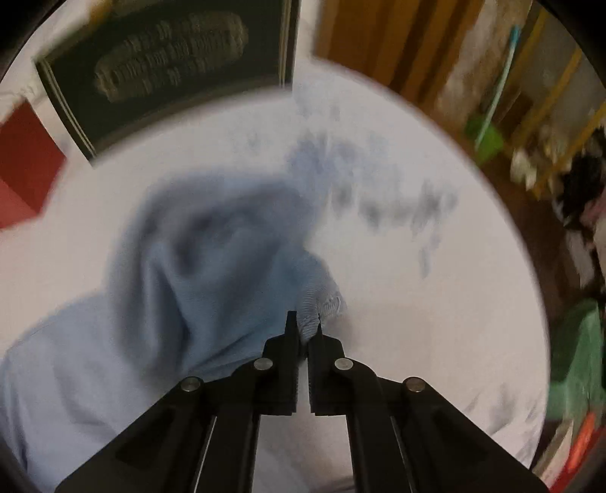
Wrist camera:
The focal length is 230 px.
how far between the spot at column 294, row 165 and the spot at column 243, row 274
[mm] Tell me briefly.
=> ~116 mm
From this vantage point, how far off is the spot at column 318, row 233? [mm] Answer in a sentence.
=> I'd estimate 183 mm.
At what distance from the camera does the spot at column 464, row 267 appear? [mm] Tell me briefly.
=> Maybe 185 mm.
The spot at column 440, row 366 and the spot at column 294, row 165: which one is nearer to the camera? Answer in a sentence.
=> The spot at column 440, row 366 is closest.
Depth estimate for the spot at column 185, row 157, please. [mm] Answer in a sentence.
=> It's about 203 mm away.
